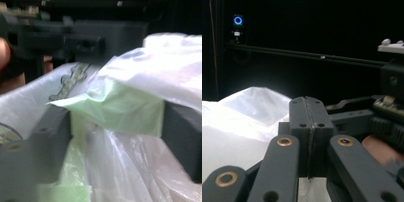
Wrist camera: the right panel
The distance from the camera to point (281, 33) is 1.29 m.
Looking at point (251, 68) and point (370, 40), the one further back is point (251, 68).
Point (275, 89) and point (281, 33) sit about 0.41 m from each other.
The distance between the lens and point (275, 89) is 1.39 m.
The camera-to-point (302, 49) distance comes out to 1.25 m.
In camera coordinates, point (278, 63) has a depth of 1.33 m.
